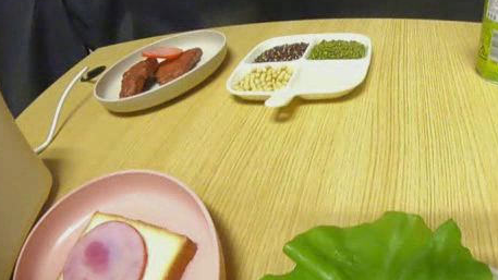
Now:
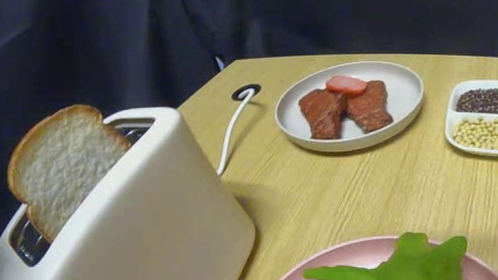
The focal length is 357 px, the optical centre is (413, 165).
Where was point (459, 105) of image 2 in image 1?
[256, 58]
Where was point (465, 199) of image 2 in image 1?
[226, 141]
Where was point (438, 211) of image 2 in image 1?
[196, 154]
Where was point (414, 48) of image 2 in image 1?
[256, 20]
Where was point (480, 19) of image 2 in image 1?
out of view
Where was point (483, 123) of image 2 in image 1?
[269, 71]
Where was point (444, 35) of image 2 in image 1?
[280, 6]
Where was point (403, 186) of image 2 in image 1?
[176, 135]
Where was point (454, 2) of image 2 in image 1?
out of view
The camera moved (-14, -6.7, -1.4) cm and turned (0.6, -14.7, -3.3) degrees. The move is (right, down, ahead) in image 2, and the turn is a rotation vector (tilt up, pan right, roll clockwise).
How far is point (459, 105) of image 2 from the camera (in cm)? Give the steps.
In image 1: (256, 58)
Lens distortion: too large to triangulate
Estimated depth ≈ 45.6 cm
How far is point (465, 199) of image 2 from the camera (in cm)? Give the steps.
In image 1: (226, 141)
Lens distortion: too large to triangulate
Estimated depth ≈ 34.3 cm
